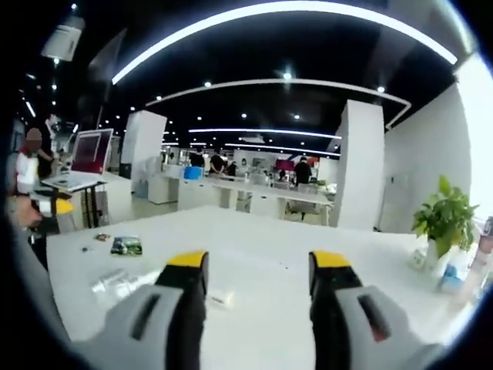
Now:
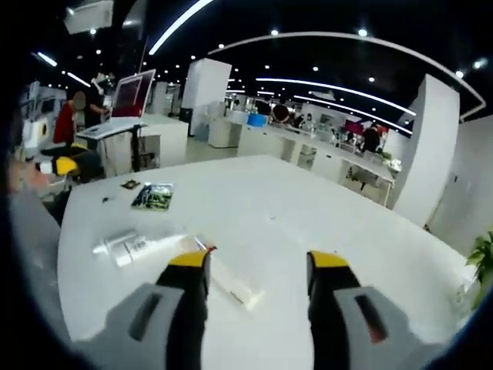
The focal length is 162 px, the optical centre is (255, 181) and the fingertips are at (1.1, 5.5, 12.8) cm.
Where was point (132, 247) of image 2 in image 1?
[127, 281]
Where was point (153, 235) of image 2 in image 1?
[141, 272]
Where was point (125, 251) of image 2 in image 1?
[122, 285]
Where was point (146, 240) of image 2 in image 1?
[137, 276]
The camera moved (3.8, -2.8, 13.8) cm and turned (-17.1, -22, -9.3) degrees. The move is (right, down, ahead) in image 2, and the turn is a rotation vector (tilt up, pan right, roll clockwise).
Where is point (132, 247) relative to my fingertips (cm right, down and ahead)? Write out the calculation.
In image 1: (127, 281)
Lens distortion: too large to triangulate
Depth ≈ 21.3 cm
Right of the camera ≈ -22.6 cm
Down from the camera ≈ 12.2 cm
Offset = (right, down, depth) - fingertips = (-22.6, 12.2, 21.3) - (1.1, 5.5, 12.8) = (-23.7, 6.7, 8.5) cm
Between the fingers? no
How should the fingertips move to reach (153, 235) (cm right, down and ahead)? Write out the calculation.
In image 1: (141, 272)
Lens distortion: too large to triangulate
Depth ≈ 26.8 cm
Right of the camera ≈ -20.7 cm
Down from the camera ≈ 11.1 cm
Offset = (right, down, depth) - fingertips = (-20.7, 11.1, 26.8) - (1.1, 5.5, 12.8) = (-21.8, 5.6, 14.0) cm
Between the fingers? no
